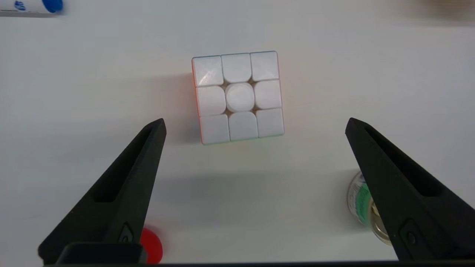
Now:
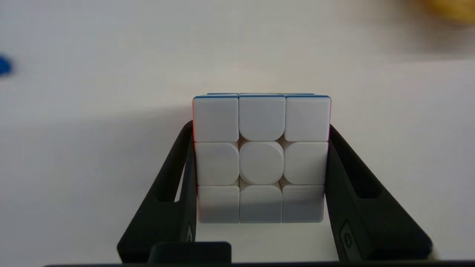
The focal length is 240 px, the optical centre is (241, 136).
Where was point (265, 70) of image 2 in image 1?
[290, 26]
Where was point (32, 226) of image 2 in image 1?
[75, 156]
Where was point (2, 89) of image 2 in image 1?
[55, 27]
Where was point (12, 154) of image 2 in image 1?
[61, 87]
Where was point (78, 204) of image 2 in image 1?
[117, 138]
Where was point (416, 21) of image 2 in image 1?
out of view
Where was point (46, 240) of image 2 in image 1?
[86, 170]
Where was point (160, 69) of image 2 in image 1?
[198, 19]
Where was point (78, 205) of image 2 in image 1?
[116, 140]
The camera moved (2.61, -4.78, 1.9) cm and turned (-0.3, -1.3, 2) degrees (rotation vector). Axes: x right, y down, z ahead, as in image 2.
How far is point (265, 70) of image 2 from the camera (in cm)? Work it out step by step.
Same point in image 1: (290, 26)
Lens distortion: small
With the camera's turn undone = (290, 26) rotated by (0.3, 1.3, -2) degrees = (292, 22)
Parallax in y = 22 - 70 = -48 px
Pixels from centre = 22 - 136 = -114 px
Depth = (focal length * move down - pixels from centre * move ahead) / parallax = (240 * (-4.78) - (-114) * 1.9) / (-48) = (-1147.2 - (-216.6)) / (-48) = -930.6 / (-48) = 19.4 cm
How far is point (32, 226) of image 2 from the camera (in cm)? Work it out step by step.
Same point in image 1: (75, 156)
Lens distortion: small
With the camera's turn undone = (75, 156) rotated by (0.3, 1.3, -2) degrees = (84, 160)
Parallax in y = 160 - 226 = -66 px
Pixels from centre = 160 - 136 = 24 px
Depth = (focal length * move down - pixels from centre * move ahead) / parallax = (240 * (-4.78) - 24 * 1.9) / (-66) = (-1147.2 - 45.6) / (-66) = -1192.8 / (-66) = 18.1 cm
